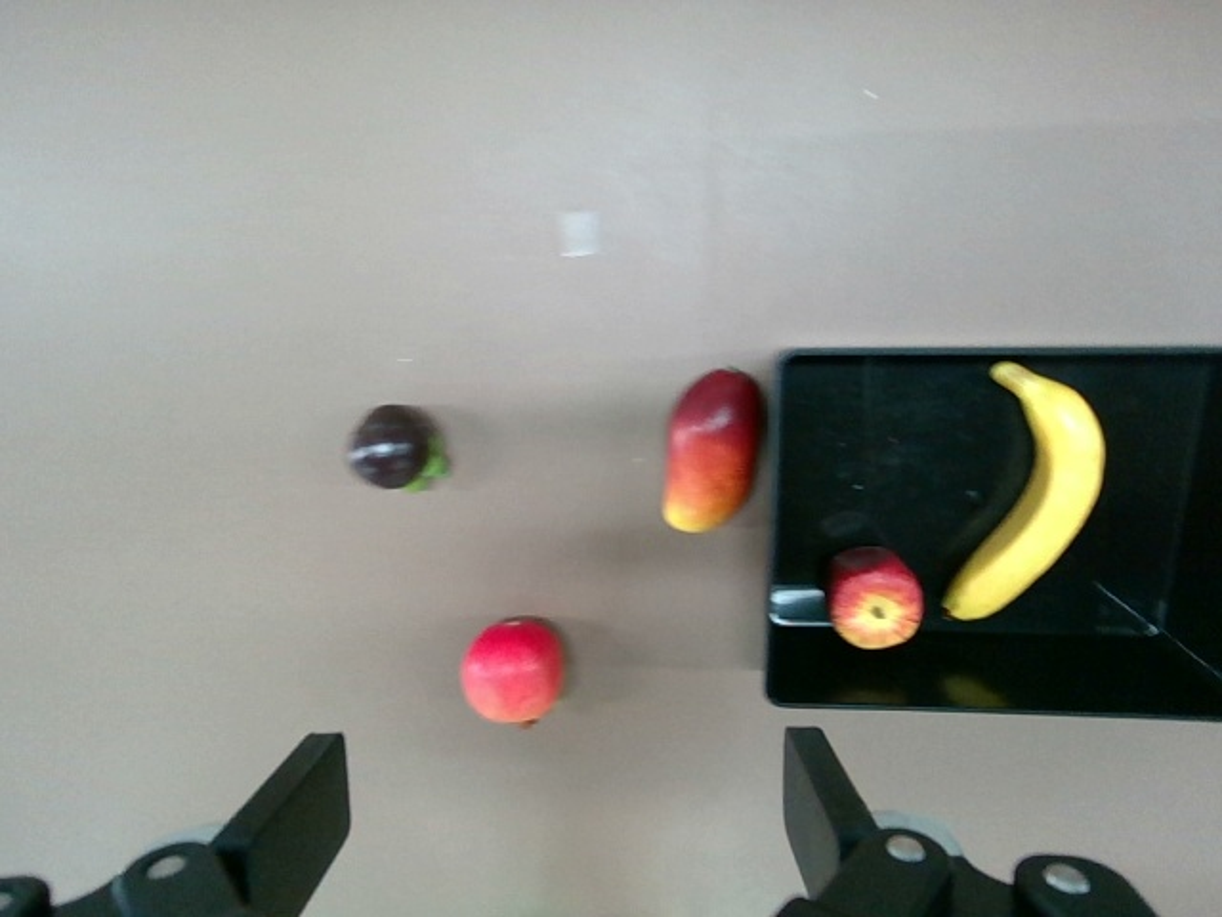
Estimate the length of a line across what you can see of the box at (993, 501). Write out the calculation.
Real size ≈ 25.0 cm
Edge pixels: (993, 350), (993, 709)
Apparent size = 709 − 350 = 359 px
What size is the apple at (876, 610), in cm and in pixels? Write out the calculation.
Real size ≈ 7.5 cm
Edge pixels: (876, 547), (876, 648)
Apparent size = 648 − 547 = 101 px
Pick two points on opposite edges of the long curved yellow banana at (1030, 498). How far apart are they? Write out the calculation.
Real size ≈ 16.1 cm
Edge pixels: (1010, 600), (1055, 381)
Apparent size = √((1055 − 1010)² + (600 − 381)²) = 224 px
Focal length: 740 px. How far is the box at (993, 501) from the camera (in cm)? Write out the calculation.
Distance from the camera = focal length × real size ÷ apparent size = 740 × 25.0 ÷ 359 = 51.5 cm
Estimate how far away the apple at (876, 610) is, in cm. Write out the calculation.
Distance from the camera = focal length × real size ÷ apparent size = 740 × 7.5 ÷ 101 = 55.0 cm
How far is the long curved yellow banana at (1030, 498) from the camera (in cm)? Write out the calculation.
Distance from the camera = focal length × real size ÷ apparent size = 740 × 16.1 ÷ 224 = 53.2 cm
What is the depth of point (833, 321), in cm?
52.7
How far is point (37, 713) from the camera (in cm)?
68.5
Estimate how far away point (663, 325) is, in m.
0.538
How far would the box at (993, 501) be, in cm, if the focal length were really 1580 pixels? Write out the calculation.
Distance from the camera = focal length × real size ÷ apparent size = 1580 × 25.0 ÷ 359 = 110.0 cm
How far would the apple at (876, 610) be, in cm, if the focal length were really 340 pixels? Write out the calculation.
Distance from the camera = focal length × real size ÷ apparent size = 340 × 7.5 ÷ 101 = 25.2 cm
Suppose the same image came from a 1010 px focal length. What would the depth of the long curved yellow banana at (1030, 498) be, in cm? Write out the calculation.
Distance from the camera = focal length × real size ÷ apparent size = 1010 × 16.1 ÷ 224 = 72.6 cm
